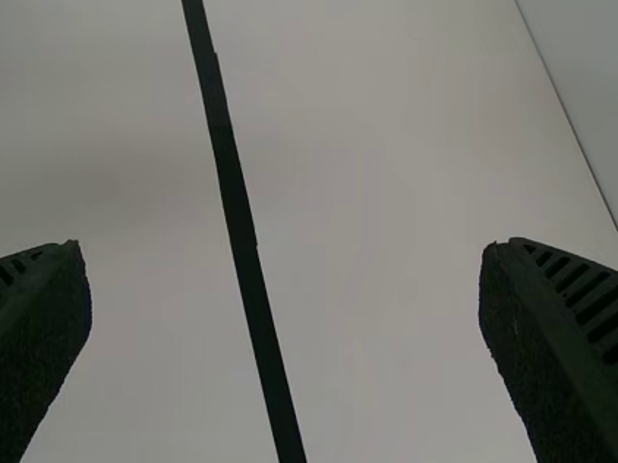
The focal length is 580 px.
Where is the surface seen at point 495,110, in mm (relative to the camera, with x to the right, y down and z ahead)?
(168, -109, 511)

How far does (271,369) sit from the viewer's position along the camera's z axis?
0.403 m

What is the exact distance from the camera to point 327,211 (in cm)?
45.3

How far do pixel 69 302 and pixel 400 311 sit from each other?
1.132 feet

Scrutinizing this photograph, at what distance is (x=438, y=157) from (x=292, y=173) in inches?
4.99

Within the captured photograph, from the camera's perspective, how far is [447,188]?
1.557 feet

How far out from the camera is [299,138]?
474 mm

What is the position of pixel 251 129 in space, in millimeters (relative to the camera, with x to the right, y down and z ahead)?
(-47, -83, 471)

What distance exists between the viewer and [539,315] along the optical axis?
8.7 centimetres

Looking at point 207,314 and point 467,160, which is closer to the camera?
point 207,314

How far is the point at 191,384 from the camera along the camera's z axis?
39.3cm

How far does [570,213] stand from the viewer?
48.3 centimetres

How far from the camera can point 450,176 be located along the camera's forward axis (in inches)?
18.87

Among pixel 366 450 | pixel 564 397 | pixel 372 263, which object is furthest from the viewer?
pixel 372 263

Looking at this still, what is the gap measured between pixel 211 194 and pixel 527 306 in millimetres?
374

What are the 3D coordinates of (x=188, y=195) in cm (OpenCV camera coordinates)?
(-9.2, -2.7, 44.2)

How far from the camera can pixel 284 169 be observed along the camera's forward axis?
462 millimetres

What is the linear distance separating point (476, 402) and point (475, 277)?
9.4 centimetres

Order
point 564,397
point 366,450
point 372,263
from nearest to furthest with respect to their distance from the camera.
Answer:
point 564,397
point 366,450
point 372,263

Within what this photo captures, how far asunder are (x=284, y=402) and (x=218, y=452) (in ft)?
0.174

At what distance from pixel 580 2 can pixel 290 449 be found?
1.416 ft

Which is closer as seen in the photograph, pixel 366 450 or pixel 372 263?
pixel 366 450

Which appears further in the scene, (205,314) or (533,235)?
(533,235)
